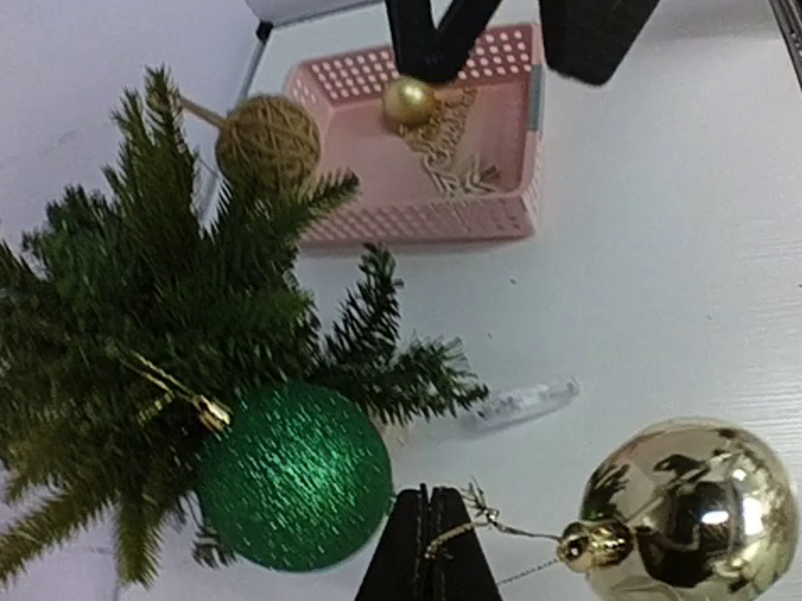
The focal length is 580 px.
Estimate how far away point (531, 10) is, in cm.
67.2
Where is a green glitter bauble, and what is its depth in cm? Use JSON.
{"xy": [298, 478], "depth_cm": 18.0}
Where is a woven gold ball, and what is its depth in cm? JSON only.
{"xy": [267, 142], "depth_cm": 26.7}
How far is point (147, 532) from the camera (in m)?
0.217
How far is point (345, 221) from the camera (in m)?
0.552
